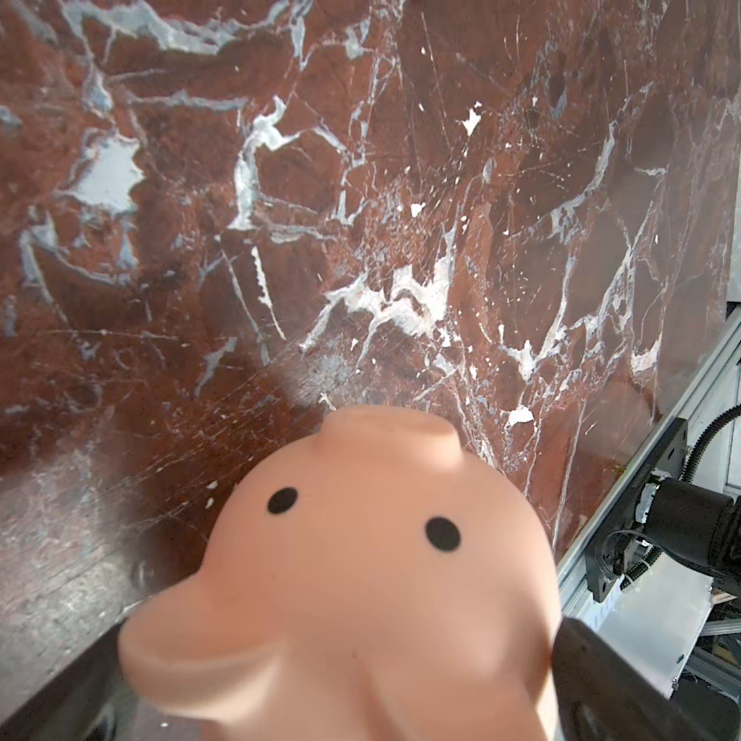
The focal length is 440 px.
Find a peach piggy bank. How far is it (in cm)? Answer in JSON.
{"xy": [354, 640], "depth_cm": 8.2}
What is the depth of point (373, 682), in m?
0.079
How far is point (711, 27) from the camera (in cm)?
34.1
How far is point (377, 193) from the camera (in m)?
0.176
